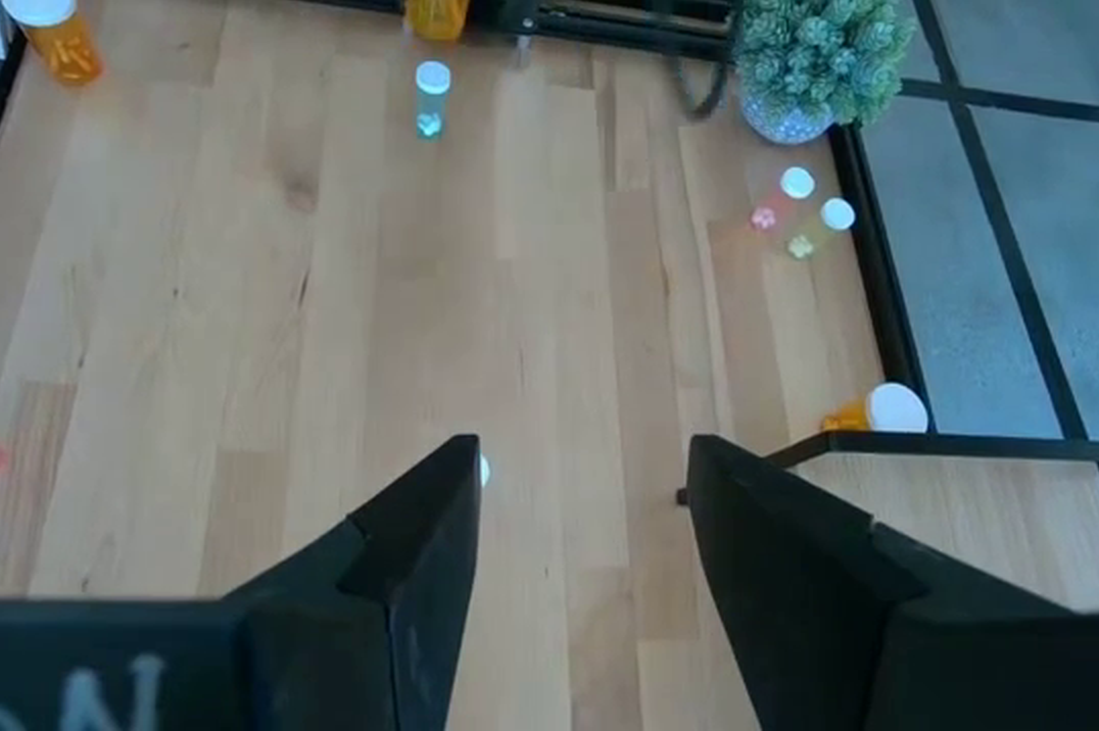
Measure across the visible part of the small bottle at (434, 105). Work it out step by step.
Actual size: about 6.6 cm
Edges: (434, 62), (434, 139)
Apparent size = 139 - 62 = 77 px
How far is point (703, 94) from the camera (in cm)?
64.6
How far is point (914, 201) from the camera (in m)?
1.847
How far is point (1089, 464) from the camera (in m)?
0.388
